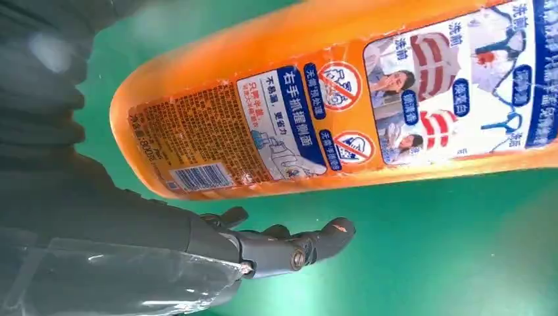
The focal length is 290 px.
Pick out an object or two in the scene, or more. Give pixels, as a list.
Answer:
- bottle (343, 112)

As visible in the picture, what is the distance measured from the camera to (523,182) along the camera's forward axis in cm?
15.2
